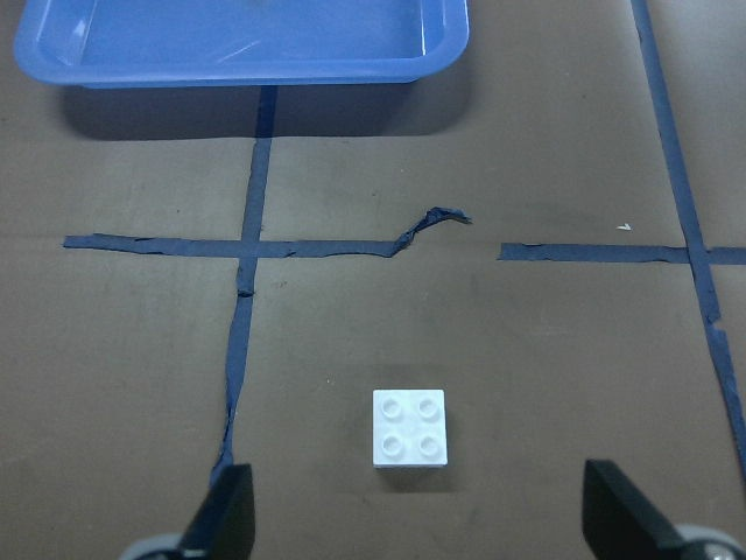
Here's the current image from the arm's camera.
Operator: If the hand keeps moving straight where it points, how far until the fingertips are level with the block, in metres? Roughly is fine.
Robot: 0.08 metres.
